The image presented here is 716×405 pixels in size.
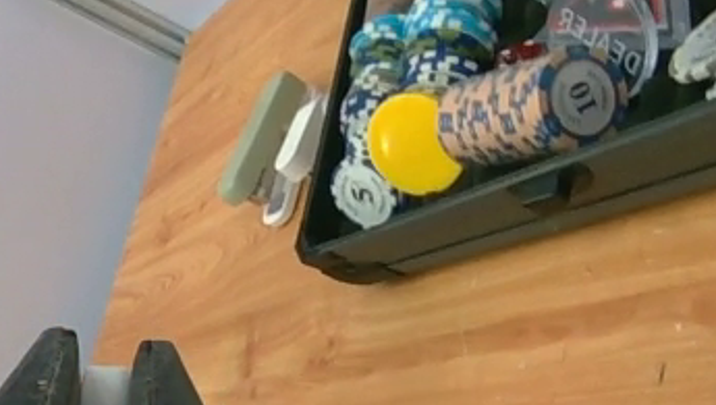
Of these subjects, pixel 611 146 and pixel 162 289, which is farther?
pixel 162 289

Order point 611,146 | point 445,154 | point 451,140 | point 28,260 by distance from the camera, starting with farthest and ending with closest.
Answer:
point 28,260
point 445,154
point 451,140
point 611,146

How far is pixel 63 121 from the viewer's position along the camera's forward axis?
93.9 centimetres

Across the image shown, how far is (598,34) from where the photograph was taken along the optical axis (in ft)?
1.227

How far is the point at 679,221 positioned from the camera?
1.171 ft

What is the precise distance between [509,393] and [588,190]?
91mm

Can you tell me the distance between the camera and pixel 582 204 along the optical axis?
365 millimetres

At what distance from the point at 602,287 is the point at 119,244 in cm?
67.0

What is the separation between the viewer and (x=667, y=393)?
329 millimetres

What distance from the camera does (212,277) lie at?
0.675m

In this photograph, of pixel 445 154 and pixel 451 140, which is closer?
pixel 451 140

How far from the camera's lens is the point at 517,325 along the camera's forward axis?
15.63 inches

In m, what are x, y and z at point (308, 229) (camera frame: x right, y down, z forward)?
(-0.028, 0.015, 0.481)

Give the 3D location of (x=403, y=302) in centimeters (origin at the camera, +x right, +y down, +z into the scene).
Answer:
(2.1, 5.1, 46.8)

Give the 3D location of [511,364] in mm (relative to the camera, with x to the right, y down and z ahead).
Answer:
(61, 67, 390)

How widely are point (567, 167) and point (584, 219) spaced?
0.137 ft

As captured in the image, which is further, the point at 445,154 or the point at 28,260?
the point at 28,260

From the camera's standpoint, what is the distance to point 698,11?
0.362 meters

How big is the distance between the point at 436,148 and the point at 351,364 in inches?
5.01

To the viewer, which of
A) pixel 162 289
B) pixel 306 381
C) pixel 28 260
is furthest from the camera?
pixel 28 260

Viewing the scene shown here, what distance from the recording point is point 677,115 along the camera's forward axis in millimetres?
311

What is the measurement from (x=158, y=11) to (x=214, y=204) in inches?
14.20

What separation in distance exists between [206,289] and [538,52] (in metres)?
0.350
